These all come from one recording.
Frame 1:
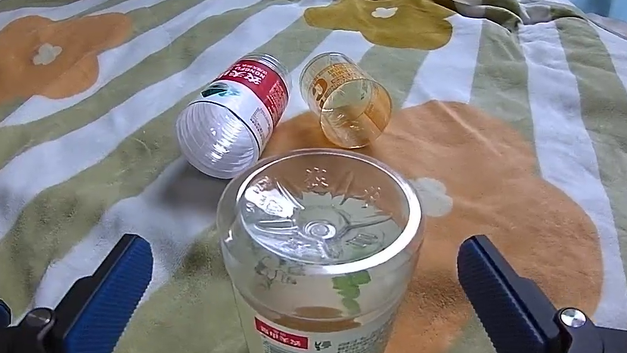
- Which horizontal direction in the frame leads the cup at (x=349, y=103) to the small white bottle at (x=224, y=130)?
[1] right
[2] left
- 2
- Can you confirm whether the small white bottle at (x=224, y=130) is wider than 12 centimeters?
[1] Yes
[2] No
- 2
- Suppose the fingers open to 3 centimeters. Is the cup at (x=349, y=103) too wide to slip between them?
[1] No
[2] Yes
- 2
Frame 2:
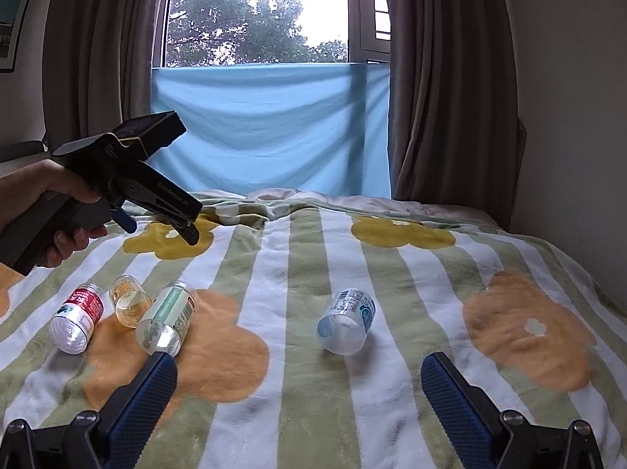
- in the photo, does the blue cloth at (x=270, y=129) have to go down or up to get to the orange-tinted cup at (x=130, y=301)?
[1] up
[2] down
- 2
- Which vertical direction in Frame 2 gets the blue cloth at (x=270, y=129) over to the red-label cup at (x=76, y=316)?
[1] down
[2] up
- 1
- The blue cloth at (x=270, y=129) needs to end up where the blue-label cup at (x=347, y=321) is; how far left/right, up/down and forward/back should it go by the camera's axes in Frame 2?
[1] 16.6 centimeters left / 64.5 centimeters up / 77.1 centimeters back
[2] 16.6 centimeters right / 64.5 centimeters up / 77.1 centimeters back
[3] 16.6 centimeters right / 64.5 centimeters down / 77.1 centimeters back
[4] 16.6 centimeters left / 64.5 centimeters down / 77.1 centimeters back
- 3
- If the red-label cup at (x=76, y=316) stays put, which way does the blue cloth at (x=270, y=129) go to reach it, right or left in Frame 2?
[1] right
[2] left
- 2
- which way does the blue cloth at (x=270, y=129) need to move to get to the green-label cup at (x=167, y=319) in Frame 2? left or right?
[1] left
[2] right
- 1
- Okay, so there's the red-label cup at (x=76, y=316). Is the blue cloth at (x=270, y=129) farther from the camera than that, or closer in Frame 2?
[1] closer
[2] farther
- 2
